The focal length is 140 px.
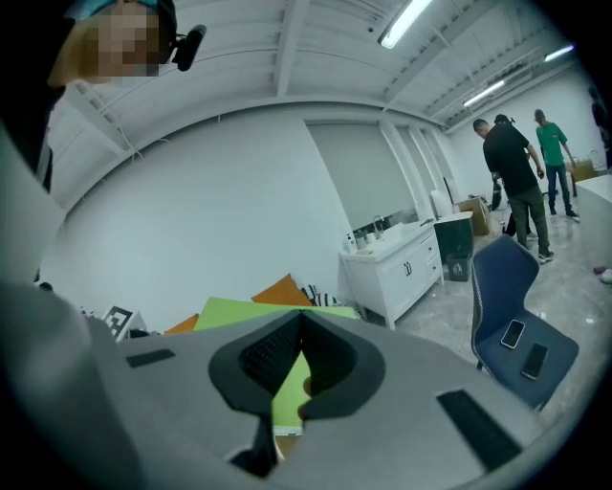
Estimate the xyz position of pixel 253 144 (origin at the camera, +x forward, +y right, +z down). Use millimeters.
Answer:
(1346, -533, -1012)

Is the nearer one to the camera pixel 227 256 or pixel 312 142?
pixel 227 256

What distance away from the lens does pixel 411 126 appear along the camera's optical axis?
2216mm

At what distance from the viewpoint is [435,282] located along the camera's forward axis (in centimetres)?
138.0

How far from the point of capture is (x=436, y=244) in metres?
1.24

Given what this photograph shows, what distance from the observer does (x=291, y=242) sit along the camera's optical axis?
4.451 ft

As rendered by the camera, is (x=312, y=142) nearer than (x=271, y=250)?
No

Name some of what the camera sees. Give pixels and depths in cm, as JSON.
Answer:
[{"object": "cover", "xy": [240, 311], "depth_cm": 19.8}]

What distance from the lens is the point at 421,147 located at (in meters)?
2.23

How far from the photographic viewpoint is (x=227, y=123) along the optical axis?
1.29 metres

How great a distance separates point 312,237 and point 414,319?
4.235 feet

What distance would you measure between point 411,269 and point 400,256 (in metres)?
0.21

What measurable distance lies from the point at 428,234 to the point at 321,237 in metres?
1.12

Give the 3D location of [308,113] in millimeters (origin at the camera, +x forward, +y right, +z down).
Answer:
(1540, 62, -1649)

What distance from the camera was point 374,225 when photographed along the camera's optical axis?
1.55m

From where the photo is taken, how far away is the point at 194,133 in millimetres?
1194

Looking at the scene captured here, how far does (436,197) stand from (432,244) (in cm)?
168.3
